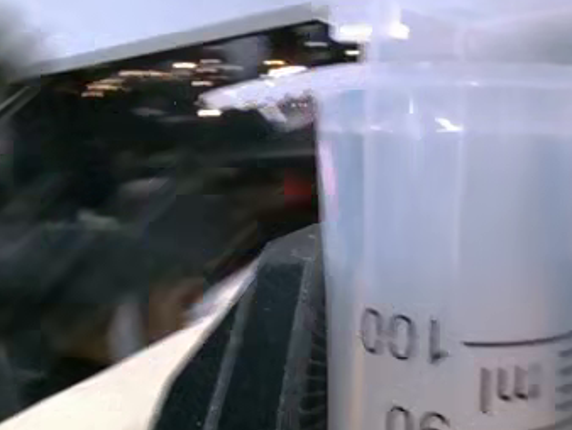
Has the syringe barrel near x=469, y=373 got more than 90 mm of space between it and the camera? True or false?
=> False
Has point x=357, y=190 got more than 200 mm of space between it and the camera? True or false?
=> False
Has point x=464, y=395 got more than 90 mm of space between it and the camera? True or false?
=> False
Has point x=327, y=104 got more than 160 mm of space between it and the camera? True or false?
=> False
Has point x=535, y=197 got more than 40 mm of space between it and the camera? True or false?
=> True
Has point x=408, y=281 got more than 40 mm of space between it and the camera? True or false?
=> True
